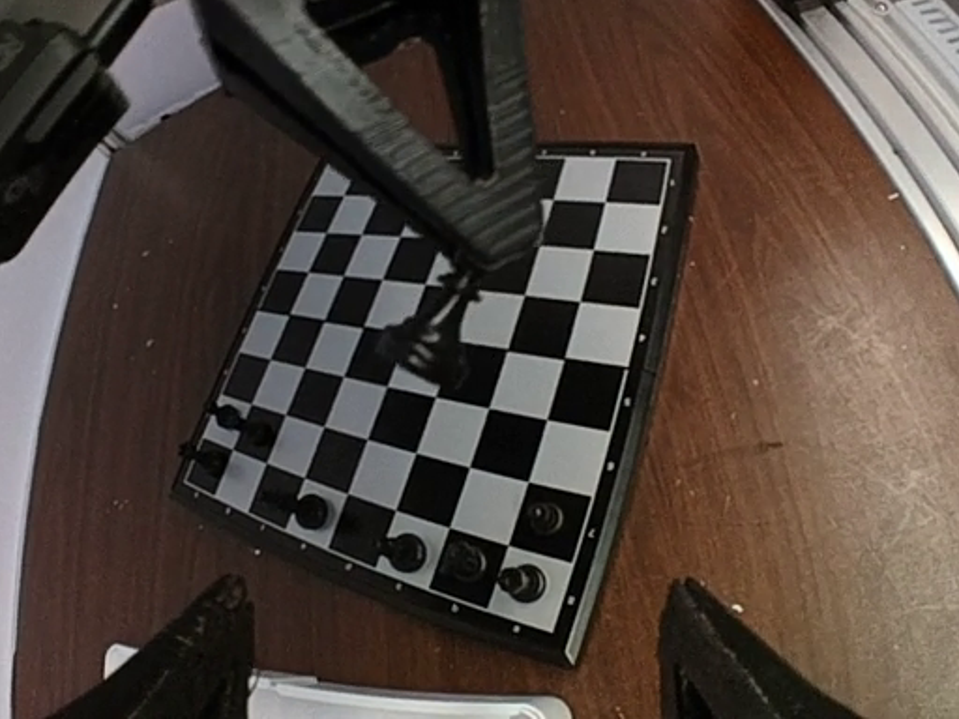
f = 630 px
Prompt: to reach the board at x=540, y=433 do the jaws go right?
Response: yes

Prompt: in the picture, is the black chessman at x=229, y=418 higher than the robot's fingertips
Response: Yes.

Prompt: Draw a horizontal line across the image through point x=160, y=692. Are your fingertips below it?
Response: No.

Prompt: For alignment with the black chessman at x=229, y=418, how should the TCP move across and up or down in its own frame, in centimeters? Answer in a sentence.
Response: Move the gripper 14.4 cm to the left and 14.4 cm down.

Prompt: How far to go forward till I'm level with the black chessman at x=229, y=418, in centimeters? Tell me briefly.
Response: 24.6 cm from the fingertips.

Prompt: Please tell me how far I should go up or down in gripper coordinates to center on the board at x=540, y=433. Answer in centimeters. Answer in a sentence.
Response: The up/down move of the end effector in its own frame that lines it up with the board at x=540, y=433 is 9.8 cm down.

